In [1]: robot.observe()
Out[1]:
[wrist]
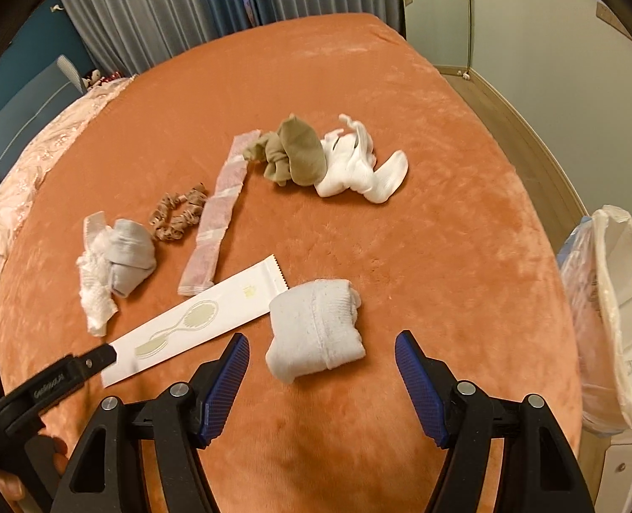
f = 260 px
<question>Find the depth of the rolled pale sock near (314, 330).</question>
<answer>~14.1 cm.</answer>
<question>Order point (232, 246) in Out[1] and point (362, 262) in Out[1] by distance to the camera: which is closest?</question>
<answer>Point (362, 262) in Out[1].</answer>
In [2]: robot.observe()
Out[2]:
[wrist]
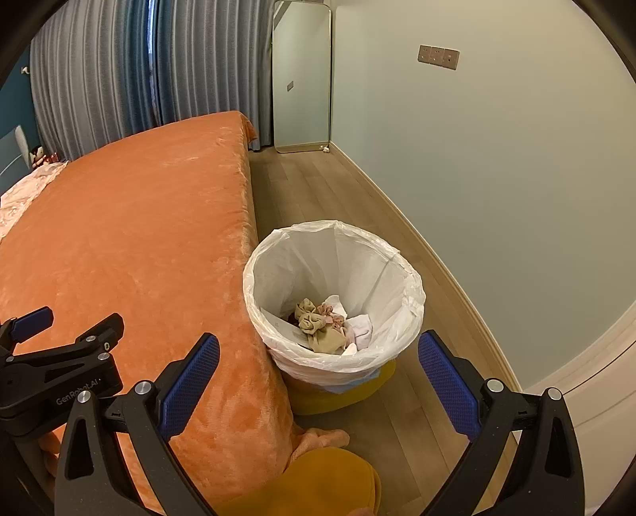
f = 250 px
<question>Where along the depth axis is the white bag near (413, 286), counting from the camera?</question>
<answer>~32.8 cm.</answer>
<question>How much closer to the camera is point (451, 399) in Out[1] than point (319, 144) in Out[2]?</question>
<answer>196.5 cm.</answer>
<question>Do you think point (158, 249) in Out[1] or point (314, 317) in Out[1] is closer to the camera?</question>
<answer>Point (314, 317) in Out[1].</answer>
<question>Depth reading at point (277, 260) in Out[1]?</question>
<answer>~21.1 cm.</answer>
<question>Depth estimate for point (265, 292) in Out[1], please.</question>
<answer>~19.6 cm.</answer>
